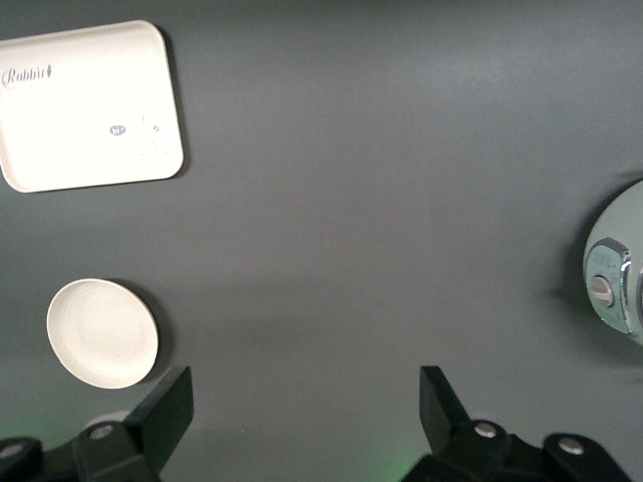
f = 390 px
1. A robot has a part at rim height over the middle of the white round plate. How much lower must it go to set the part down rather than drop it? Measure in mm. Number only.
19
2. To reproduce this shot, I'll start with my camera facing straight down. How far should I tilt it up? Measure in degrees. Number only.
14
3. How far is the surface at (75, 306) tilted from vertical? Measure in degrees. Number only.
72
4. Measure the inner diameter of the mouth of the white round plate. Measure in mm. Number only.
181
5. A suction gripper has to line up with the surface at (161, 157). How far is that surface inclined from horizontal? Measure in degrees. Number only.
2
